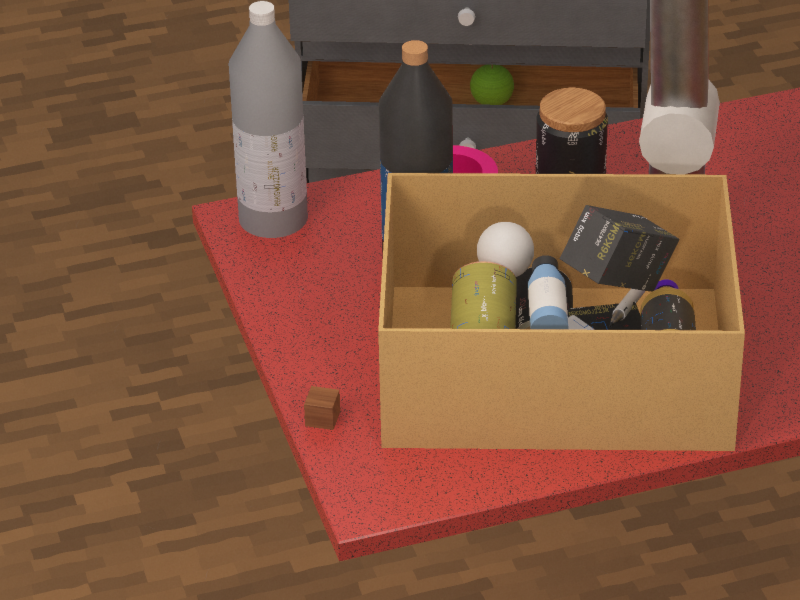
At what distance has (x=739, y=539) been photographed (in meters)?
4.101

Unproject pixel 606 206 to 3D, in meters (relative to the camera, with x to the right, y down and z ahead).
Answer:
(0.246, -0.111, 3.110)

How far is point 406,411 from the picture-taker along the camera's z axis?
293.0cm

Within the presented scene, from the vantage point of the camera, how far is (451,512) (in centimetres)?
287.8

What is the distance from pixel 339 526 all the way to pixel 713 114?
700 mm

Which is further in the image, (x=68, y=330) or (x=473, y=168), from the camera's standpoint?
(x=68, y=330)

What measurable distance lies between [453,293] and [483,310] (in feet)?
0.195

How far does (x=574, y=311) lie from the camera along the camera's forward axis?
3.004 metres

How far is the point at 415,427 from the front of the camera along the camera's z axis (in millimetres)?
2944

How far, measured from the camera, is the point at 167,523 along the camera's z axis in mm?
4150

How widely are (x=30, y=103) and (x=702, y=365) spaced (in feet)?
8.237

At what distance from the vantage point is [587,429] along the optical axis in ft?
9.640

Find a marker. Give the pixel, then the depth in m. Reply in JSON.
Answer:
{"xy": [625, 305], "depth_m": 3.019}

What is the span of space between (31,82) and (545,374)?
2.497m

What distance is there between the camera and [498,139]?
434.6 cm

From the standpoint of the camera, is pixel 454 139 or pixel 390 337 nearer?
pixel 390 337

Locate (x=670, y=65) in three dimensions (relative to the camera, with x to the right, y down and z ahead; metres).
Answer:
(0.318, -0.276, 3.069)

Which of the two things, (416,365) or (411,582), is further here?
(411,582)
